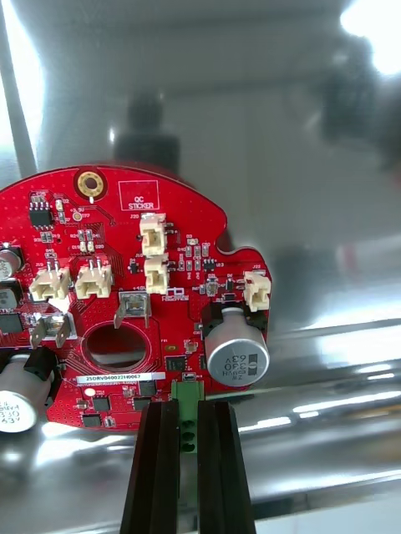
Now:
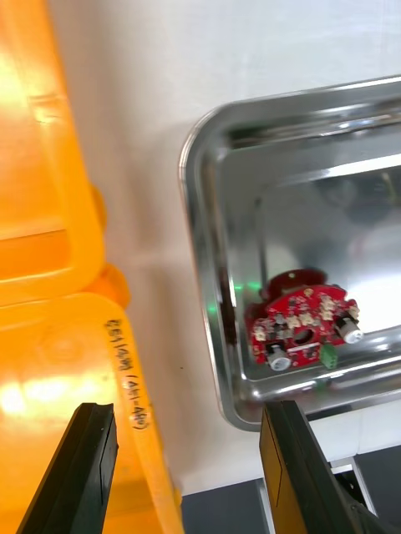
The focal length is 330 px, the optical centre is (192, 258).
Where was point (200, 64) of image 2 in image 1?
out of view
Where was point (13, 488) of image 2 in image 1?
out of view
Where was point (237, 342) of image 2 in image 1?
out of view
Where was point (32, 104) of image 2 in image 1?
out of view
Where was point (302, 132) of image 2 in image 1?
out of view
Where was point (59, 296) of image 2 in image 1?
out of view
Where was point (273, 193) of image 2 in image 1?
out of view
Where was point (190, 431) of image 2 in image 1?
out of view
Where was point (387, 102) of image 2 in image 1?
out of view
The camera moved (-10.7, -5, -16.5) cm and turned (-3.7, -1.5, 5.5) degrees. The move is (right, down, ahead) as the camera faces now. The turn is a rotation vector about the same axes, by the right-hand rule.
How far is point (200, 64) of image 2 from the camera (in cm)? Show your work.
Match in image 1: out of view, so can't triangulate
Estimated depth ~ 20.1 cm
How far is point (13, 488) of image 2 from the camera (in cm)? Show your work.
Match in image 1: out of view, so can't triangulate
Estimated depth ~ 31.1 cm
